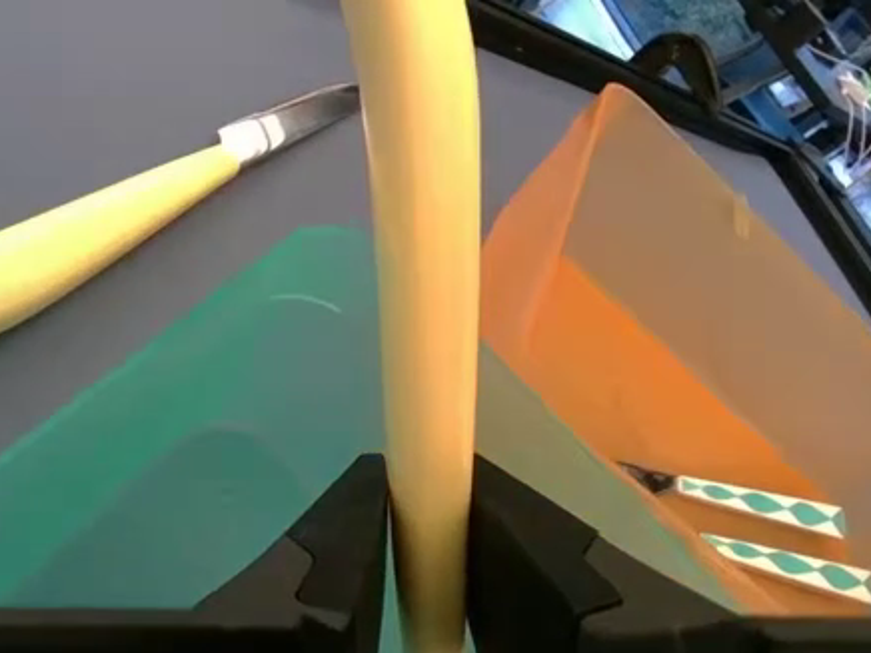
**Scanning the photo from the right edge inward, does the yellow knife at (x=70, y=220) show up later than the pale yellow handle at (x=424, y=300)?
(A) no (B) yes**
B

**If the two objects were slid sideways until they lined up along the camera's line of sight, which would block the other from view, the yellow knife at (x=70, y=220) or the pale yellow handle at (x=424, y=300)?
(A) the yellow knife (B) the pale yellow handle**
B

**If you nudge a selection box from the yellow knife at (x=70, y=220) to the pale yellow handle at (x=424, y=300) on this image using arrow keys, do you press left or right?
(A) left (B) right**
B

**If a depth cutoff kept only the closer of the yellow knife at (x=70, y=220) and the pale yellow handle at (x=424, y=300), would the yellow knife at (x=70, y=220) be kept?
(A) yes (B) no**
B

